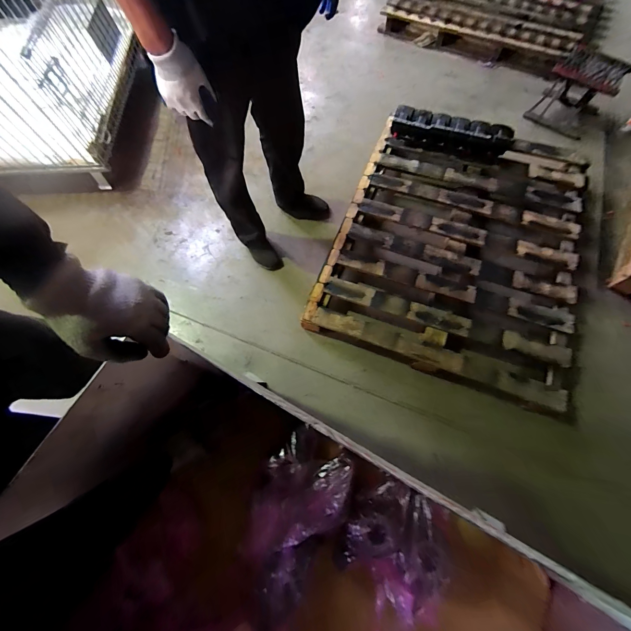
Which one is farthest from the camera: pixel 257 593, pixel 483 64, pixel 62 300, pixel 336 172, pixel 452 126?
pixel 483 64

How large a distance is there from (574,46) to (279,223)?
1835 mm

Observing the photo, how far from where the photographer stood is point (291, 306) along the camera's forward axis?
119.7cm

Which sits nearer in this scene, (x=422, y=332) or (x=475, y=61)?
(x=422, y=332)

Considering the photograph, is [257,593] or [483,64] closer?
[257,593]

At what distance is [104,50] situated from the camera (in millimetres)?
1369

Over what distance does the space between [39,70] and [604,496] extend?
7.801 feet

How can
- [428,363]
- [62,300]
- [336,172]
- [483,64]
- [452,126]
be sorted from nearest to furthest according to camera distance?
[62,300]
[428,363]
[452,126]
[336,172]
[483,64]

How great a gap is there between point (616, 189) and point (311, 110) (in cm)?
151.4

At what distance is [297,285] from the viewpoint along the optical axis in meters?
1.221

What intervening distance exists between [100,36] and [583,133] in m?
2.383

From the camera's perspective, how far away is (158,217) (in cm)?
136.5

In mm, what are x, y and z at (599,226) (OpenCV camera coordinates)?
(1239, -387, 1247)

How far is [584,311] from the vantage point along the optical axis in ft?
3.590

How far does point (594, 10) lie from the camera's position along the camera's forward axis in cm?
159.7

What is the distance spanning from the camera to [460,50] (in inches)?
65.48

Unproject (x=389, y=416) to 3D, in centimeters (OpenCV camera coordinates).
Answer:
(25.9, 35.1, 99.6)

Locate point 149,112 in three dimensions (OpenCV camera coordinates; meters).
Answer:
(-0.909, -1.115, 1.566)

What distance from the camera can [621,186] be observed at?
1279mm

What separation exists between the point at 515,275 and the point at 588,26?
1.773 meters

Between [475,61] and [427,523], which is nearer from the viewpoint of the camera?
[427,523]

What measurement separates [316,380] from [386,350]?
0.904 ft

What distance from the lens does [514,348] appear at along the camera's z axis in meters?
0.964
